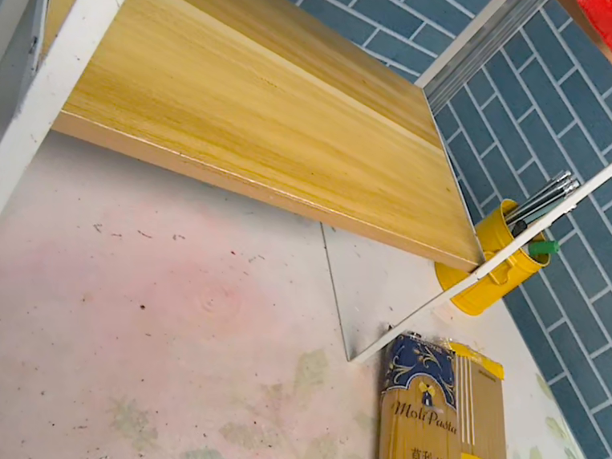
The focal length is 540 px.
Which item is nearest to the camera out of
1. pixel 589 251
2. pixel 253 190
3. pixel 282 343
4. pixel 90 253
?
pixel 253 190

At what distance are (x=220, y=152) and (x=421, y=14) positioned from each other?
0.57 meters

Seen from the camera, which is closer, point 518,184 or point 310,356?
point 310,356

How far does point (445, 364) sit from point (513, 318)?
0.33 meters

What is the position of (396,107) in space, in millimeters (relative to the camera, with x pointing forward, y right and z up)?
(466, 79, 97)

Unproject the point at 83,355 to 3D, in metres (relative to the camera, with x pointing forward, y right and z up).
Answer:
(0.392, -0.129, -0.074)

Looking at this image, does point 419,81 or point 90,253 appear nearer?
point 90,253

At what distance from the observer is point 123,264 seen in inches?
17.55

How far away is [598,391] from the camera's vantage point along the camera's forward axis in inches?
27.12

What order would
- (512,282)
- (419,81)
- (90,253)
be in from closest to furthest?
1. (90,253)
2. (512,282)
3. (419,81)

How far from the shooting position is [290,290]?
1.704ft

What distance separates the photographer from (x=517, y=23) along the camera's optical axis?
80.4 centimetres

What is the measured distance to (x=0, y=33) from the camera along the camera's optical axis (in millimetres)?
466

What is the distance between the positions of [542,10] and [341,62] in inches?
19.96

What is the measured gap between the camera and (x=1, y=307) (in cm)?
38.6

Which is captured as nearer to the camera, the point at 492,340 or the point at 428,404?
the point at 428,404

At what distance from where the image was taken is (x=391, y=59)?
32.70 inches

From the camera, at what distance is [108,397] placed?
384 millimetres

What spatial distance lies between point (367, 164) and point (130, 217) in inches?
7.62

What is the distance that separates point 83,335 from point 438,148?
0.949 feet

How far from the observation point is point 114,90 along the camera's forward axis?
0.940 feet

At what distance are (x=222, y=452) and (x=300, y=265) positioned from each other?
0.617 feet

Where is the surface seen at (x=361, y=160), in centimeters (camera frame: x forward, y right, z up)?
(38.3, 4.0, 4.4)
